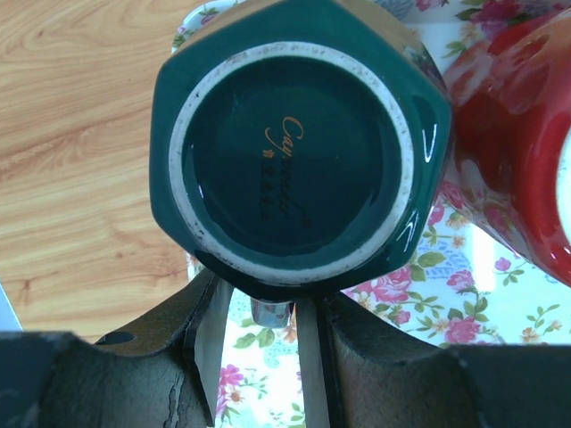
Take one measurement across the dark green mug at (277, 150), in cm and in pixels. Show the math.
True size ≈ 6.4 cm
Opposite edges: (151, 150), (447, 150)
Size in pixels = 447 - 151 = 296 px
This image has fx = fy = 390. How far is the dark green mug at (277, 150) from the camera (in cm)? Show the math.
Distance from the camera = focal length · true size / size in pixels = 390 · 6.4 / 296 = 8.4 cm
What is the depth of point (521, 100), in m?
0.098
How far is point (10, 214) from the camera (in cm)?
21.8
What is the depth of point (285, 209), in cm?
9.1
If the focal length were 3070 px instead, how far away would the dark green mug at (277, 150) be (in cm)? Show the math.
Distance from the camera = focal length · true size / size in pixels = 3070 · 6.4 / 296 = 66.4 cm
